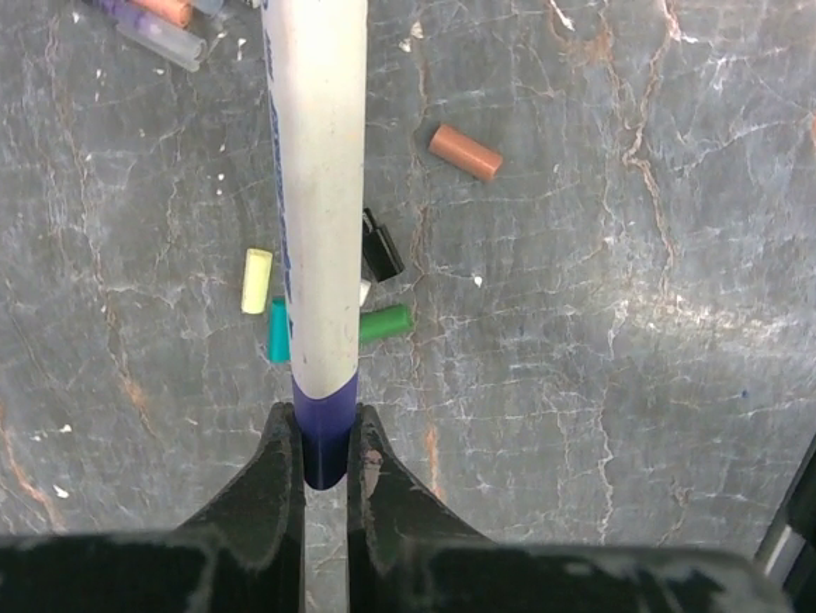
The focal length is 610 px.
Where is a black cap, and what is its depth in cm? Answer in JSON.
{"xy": [379, 252], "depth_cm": 27.7}
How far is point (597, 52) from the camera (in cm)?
24.2
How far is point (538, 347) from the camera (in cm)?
28.4
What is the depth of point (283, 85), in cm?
7.2
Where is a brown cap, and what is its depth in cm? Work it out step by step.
Pixel: (450, 146)
Endpoints: (434, 136), (496, 170)
Span in pixels = √((496 − 434)² + (170 − 136)²) = 71 px
True span ≈ 3.0 cm
Depth = focal length × true span ÷ span in pixels = 610 × 3.0 ÷ 71 = 25.8 cm
